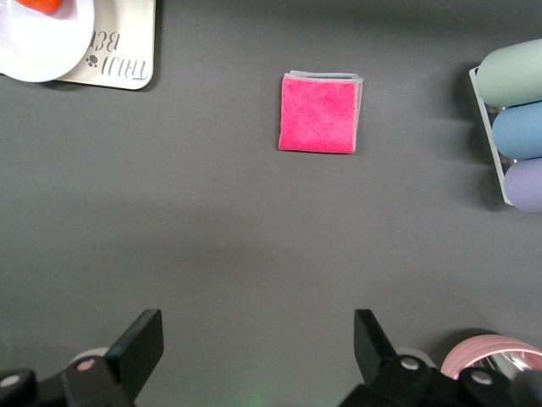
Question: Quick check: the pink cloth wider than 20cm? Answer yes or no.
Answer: No.

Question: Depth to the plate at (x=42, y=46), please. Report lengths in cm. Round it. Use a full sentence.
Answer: The distance from the camera to the plate at (x=42, y=46) comes out to 54cm.

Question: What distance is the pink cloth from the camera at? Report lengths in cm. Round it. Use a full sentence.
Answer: The photo places the pink cloth at a depth of 50cm.

